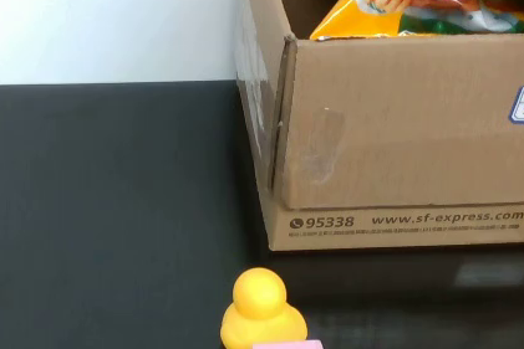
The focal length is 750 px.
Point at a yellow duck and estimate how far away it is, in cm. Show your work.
Pixel: (260, 316)
Opposite edges: (220, 332), (285, 300)
Size in the image = sqrt((285 - 220)**2 + (332 - 300)**2) = 72 px
Actual size ~ 4.0 cm
Depth = focal length * actual size / size in the image = 750 * 4.0 / 72 = 41.7 cm
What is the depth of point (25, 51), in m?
0.612
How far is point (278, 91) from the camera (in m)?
0.408
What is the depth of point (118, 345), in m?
0.417
